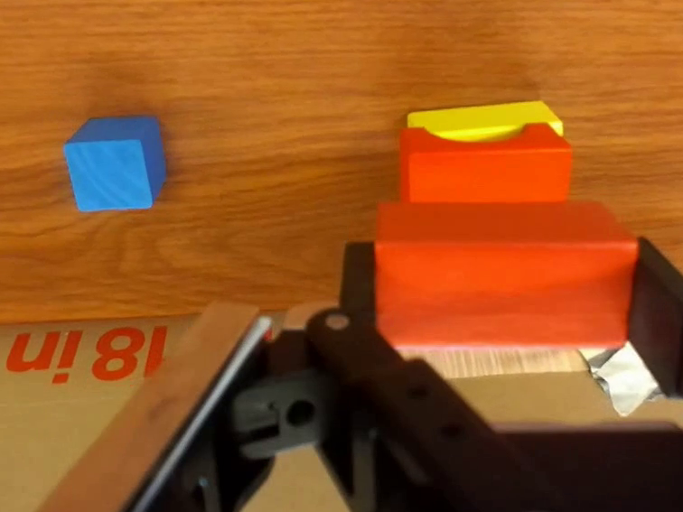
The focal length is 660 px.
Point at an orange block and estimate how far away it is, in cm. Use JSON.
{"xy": [500, 274], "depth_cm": 15.6}
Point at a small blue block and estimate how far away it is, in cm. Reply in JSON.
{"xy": [115, 153], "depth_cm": 25.5}
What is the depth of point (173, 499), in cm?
8.6
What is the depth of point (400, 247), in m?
0.155
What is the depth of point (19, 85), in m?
0.271
